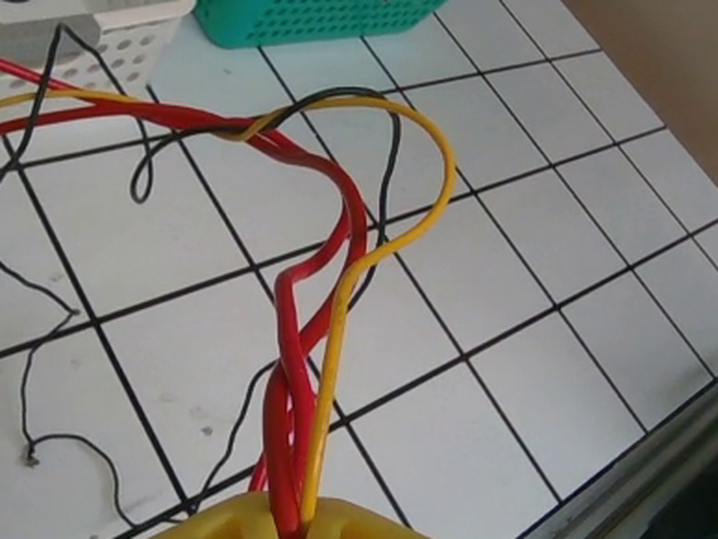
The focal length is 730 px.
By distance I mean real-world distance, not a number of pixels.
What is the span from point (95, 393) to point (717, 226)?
1.850 feet

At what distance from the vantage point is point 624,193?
2.096 feet

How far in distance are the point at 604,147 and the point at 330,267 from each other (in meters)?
0.333

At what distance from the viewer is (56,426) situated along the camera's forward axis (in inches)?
12.57

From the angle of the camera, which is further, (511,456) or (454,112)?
(454,112)

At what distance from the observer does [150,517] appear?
320 millimetres

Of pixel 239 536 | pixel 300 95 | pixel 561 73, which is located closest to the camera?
pixel 239 536

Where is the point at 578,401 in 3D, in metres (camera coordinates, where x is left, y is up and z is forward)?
(-0.139, -0.084, 0.486)

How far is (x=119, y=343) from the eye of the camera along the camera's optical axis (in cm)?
35.4

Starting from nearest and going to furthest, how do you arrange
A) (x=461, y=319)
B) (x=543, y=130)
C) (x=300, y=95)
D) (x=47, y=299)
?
(x=47, y=299) < (x=461, y=319) < (x=300, y=95) < (x=543, y=130)

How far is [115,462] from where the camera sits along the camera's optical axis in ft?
1.066

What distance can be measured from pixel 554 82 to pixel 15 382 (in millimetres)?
537

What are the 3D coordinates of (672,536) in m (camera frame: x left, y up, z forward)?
(-0.184, -0.158, 0.455)

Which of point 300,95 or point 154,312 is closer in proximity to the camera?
point 154,312

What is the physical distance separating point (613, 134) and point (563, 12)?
0.531 ft

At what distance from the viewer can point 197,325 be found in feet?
1.252

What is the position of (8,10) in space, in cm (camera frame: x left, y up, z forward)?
(21.4, 15.8, 42.3)

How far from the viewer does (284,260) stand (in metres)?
0.431

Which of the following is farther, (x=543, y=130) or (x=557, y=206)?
(x=543, y=130)

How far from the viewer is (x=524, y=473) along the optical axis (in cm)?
43.5

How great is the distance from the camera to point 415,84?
582mm

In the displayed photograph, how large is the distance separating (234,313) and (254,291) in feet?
0.066

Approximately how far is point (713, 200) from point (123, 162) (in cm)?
53.8
